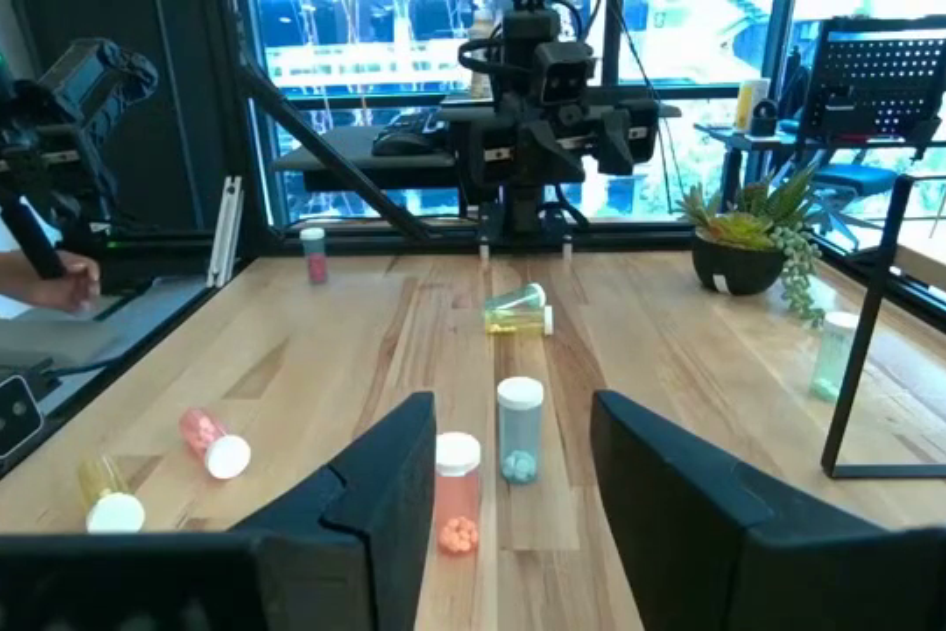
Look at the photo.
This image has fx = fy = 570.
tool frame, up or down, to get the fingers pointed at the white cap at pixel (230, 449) down
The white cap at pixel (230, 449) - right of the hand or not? no
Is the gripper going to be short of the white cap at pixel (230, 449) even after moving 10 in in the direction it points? no
